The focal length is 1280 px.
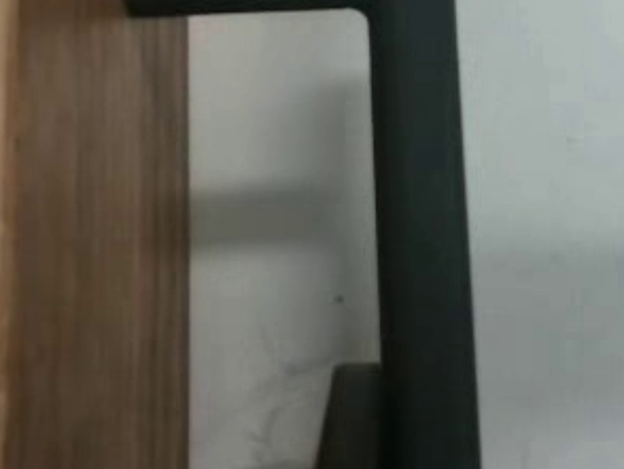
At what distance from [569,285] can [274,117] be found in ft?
0.249

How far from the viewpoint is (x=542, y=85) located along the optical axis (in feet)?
0.935

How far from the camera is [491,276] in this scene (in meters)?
0.277

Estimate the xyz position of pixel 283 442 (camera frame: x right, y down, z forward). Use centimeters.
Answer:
(-0.6, 4.4, 27.4)

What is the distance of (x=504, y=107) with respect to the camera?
28.5 centimetres

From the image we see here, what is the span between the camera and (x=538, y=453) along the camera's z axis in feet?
0.880

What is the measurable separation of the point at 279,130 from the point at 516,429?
3.33 inches

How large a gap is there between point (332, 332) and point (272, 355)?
0.014 m

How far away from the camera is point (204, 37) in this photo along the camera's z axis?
0.296 m

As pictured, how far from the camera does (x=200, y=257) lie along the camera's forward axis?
0.285 meters

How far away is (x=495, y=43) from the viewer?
0.946 ft

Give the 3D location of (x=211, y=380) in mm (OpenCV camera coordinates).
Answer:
(-21, 31, 280)

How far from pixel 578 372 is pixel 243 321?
7.3 centimetres

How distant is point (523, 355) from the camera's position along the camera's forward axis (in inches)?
10.73

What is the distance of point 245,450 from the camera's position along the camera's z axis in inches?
10.83

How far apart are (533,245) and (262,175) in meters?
0.062

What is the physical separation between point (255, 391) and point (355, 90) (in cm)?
7.0

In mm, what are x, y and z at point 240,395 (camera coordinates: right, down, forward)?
(-15, 34, 278)
